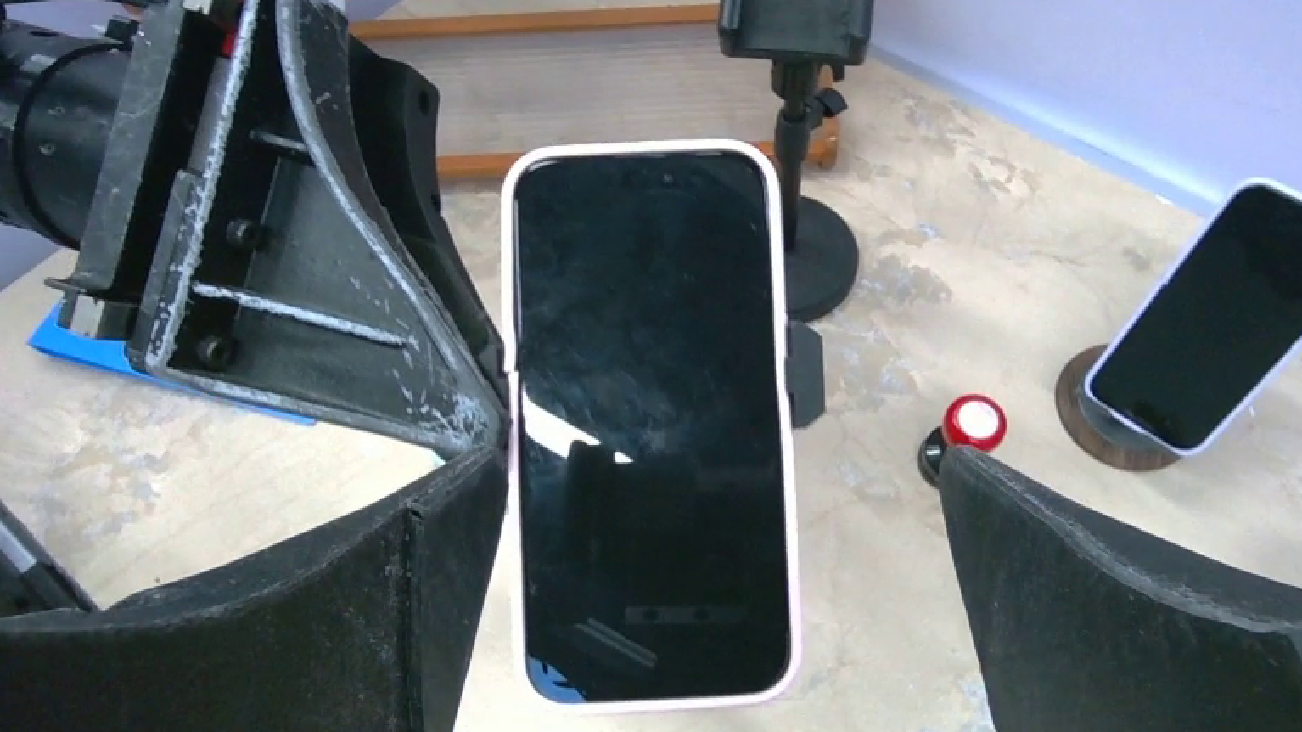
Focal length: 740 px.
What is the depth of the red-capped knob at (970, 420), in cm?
41.2
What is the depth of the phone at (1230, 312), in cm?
38.0
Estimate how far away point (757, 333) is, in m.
0.19
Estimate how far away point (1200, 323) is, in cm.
40.5
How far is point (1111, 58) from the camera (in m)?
0.55
